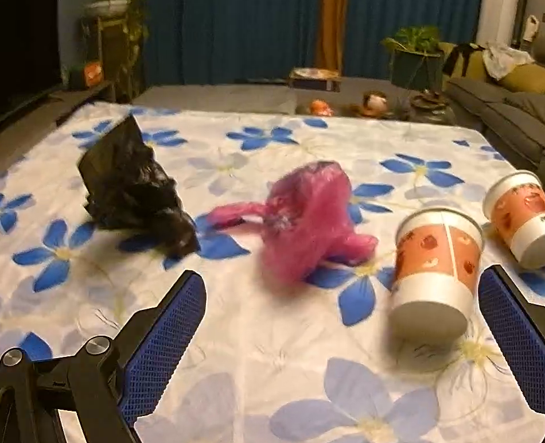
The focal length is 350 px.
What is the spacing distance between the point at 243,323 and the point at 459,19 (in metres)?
3.55

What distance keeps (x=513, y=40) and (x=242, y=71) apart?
8.741ft

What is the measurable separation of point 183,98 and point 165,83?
57.2 cm

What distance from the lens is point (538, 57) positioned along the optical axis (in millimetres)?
1927

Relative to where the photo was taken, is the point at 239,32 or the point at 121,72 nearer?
the point at 121,72

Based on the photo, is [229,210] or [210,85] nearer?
[229,210]

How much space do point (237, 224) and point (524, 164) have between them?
63.67 inches

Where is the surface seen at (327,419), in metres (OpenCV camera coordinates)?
(0.026, 0.116, 0.179)

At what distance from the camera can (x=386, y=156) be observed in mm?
454

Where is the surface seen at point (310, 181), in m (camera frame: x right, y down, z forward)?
(0.027, -0.029, 0.250)

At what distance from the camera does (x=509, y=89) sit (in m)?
1.90

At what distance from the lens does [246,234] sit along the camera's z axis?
0.32m

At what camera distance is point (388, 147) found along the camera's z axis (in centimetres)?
48.3

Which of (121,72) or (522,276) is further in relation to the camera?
(121,72)

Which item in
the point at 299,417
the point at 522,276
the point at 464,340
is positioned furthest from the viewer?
the point at 522,276

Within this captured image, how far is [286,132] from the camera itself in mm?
522

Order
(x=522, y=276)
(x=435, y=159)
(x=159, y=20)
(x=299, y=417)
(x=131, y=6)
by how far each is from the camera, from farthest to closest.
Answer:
(x=159, y=20) → (x=131, y=6) → (x=435, y=159) → (x=522, y=276) → (x=299, y=417)

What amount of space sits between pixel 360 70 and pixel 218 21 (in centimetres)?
145.4

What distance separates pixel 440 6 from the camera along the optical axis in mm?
2554

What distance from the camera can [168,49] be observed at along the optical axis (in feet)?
9.88

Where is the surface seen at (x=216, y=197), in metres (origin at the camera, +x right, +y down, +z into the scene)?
(-0.061, -0.025, 0.375)

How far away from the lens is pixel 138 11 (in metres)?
1.91

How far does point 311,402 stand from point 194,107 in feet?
8.87
